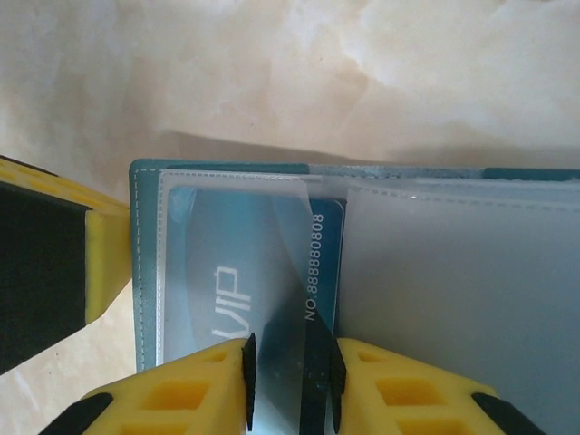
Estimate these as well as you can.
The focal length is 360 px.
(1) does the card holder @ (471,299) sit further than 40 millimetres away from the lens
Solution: yes
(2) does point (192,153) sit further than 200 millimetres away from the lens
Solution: no
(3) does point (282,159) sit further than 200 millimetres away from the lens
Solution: no
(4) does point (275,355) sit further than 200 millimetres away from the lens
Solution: no
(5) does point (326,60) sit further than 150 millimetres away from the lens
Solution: no
